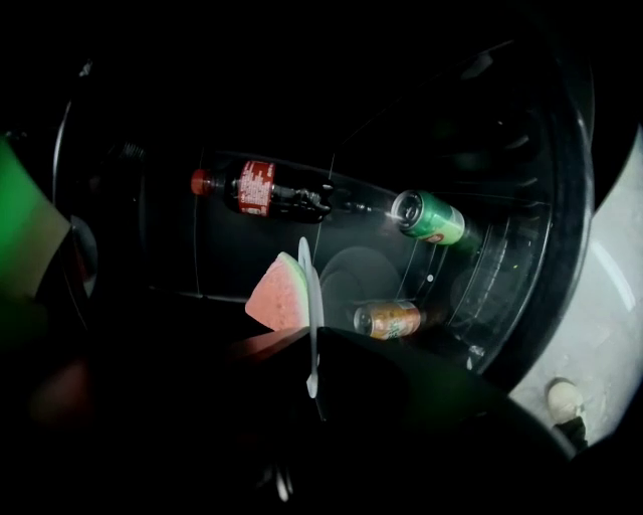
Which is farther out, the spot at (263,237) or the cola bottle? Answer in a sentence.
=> That would be the spot at (263,237).
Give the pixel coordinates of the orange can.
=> (389,319)
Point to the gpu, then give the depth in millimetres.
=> I can't spot any gpu.
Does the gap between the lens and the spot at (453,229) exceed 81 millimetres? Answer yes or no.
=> yes
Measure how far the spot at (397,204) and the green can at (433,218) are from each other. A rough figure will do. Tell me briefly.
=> About 55 millimetres apart.
